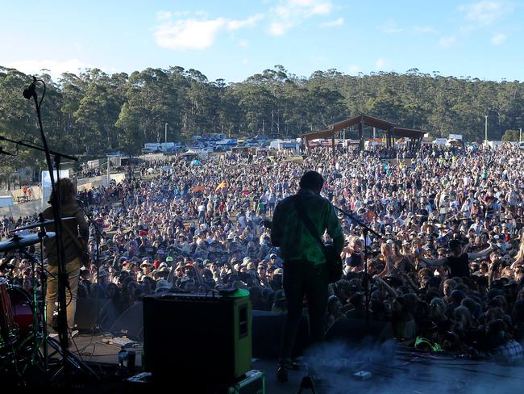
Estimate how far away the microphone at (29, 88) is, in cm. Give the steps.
Edges: (36, 79), (23, 96)
True size across the view ~ 12.6 cm
Size in the image = sqrt((36 - 23)**2 + (96 - 79)**2) = 21 px
Focal length ~ 620 px
Depth = focal length * true size / size in the image = 620 * 12.6 / 21 = 372.0 cm
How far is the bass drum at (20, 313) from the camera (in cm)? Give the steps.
Edges: (13, 285), (25, 335)
True size across the view ~ 34.8 cm
Size in the image = sqrt((25 - 13)**2 + (335 - 285)**2) = 51 px
Depth = focal length * true size / size in the image = 620 * 34.8 / 51 = 423.1 cm
